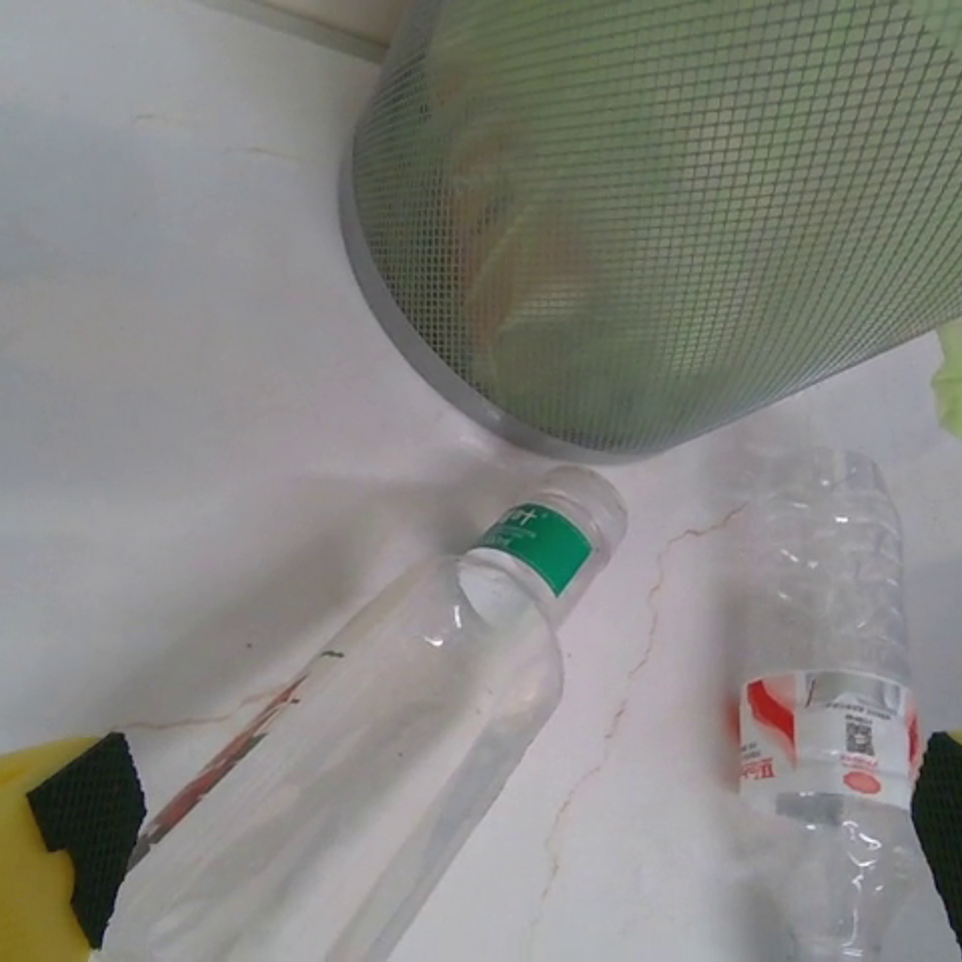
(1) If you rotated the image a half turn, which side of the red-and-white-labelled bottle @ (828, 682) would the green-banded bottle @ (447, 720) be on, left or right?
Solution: right
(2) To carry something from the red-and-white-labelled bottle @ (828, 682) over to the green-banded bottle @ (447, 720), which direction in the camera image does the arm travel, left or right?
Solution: left
